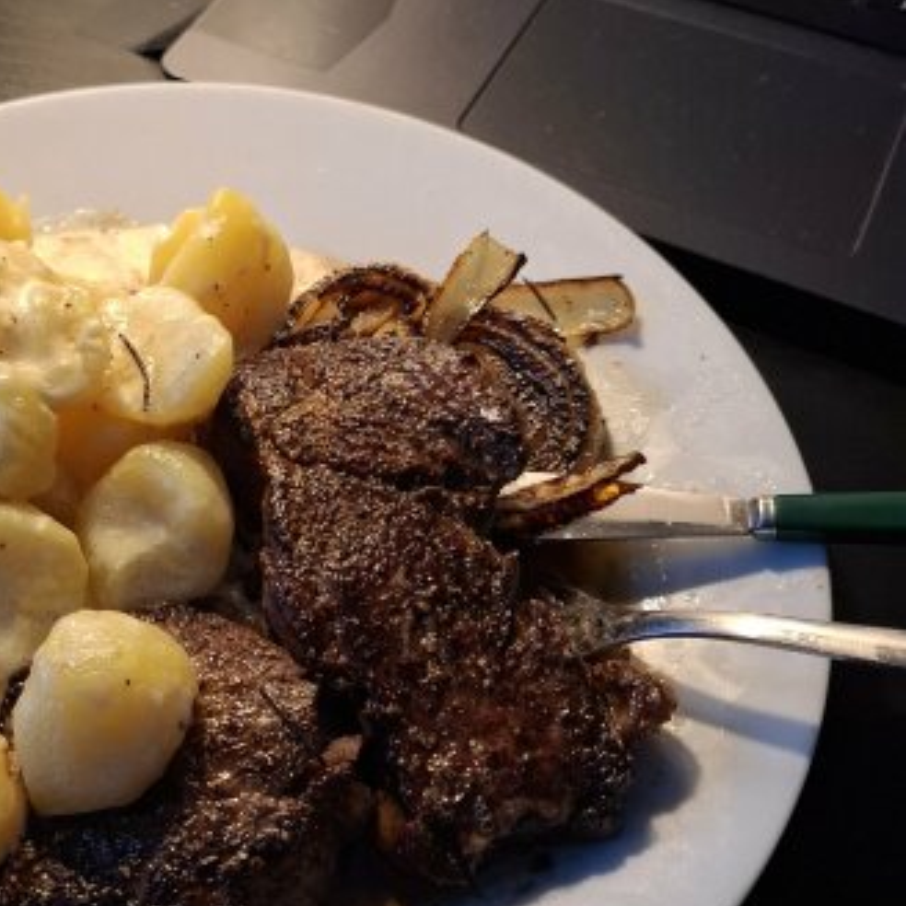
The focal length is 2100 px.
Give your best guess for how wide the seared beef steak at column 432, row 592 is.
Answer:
Approx. 7.5 centimetres.
